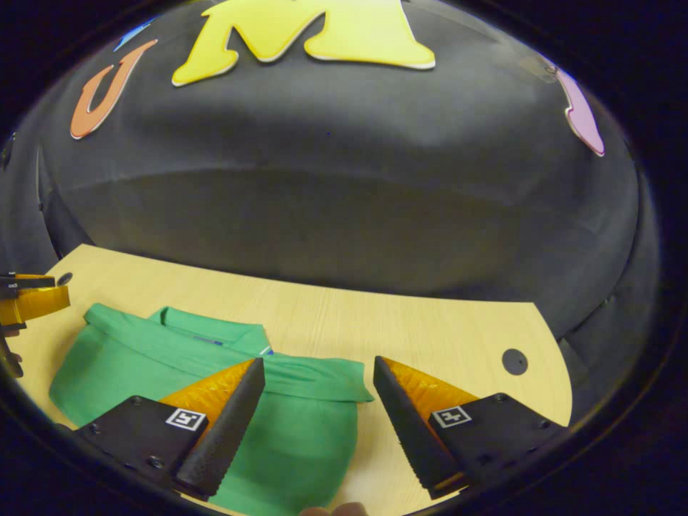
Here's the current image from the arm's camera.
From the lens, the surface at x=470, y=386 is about twenty centimetres away.
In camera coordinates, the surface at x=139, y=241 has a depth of thirty-one centimetres.
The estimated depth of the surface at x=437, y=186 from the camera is twenty-four centimetres.
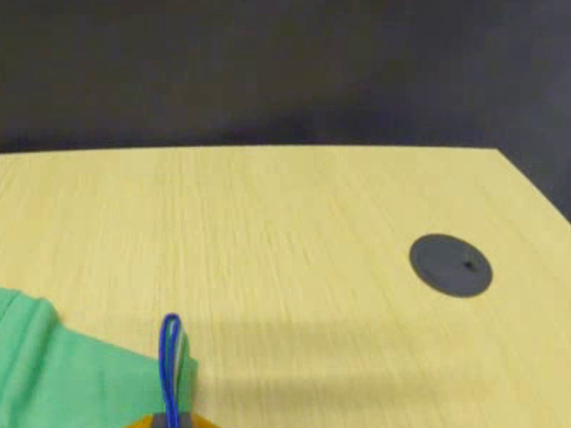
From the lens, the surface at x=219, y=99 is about thirty-three centimetres away.
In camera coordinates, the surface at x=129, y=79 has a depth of thirty centimetres.
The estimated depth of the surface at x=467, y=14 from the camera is thirty centimetres.
